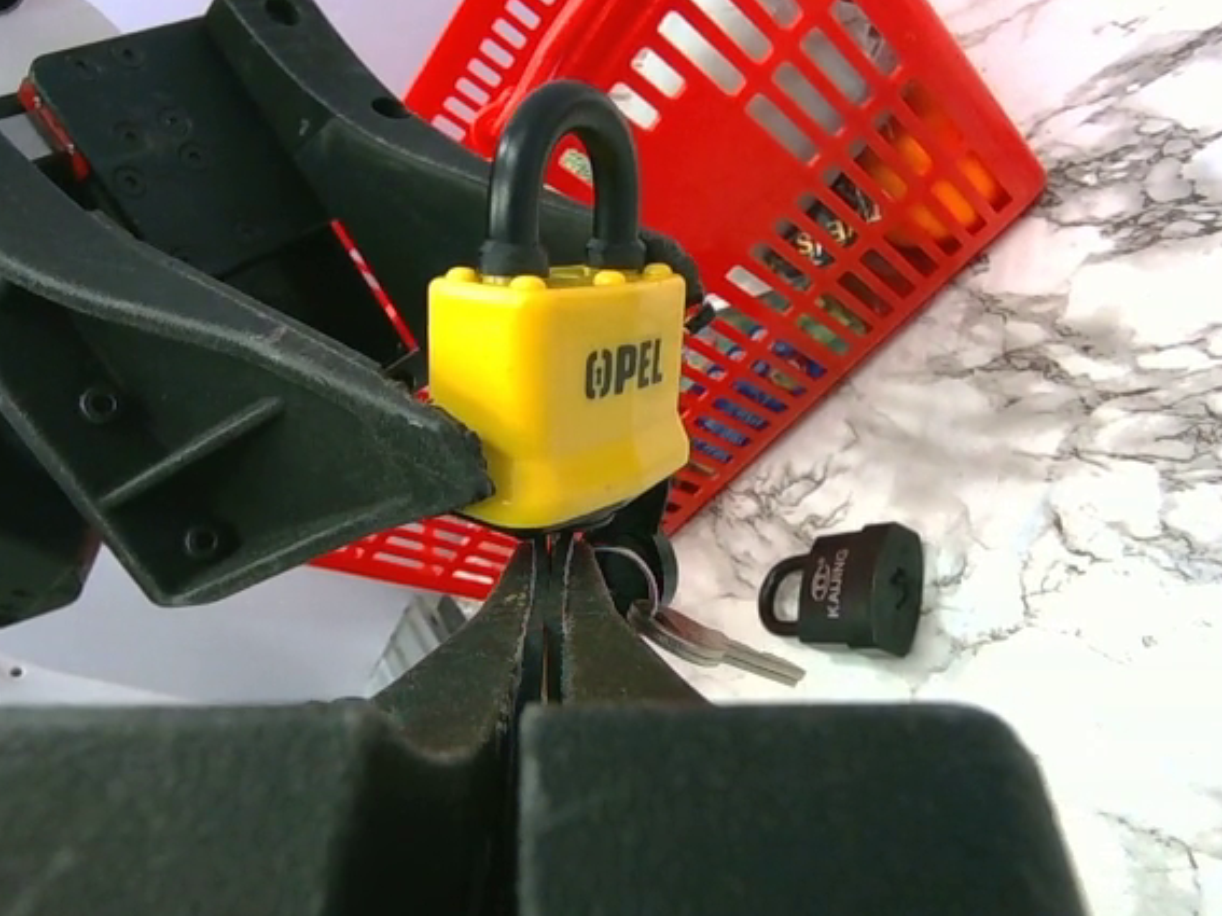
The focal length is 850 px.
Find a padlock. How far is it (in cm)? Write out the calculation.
Pixel: (554, 361)
Endpoints: (550, 85), (562, 526)
Span in the image = √((562 − 550)² + (526 − 85)²) = 441 px
Physical span ≈ 6.3 cm
Depth = focal length × physical span ÷ span in the image = 850 × 6.3 ÷ 441 = 12.1 cm
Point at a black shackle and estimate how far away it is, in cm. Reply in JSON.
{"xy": [565, 106], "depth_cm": 12.1}
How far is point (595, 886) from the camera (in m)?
0.030
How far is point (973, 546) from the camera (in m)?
0.358
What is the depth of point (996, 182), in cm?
38.4
